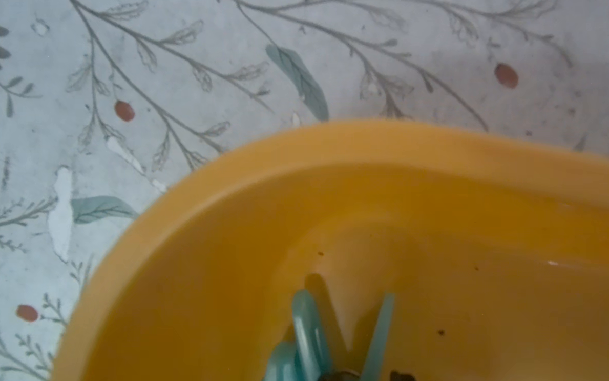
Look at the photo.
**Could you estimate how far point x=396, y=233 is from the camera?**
10.4 cm

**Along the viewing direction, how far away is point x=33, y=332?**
14.4 cm

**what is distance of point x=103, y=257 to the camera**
13.5 cm

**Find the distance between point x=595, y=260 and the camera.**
8.7 cm

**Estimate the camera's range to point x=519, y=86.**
9.8 cm

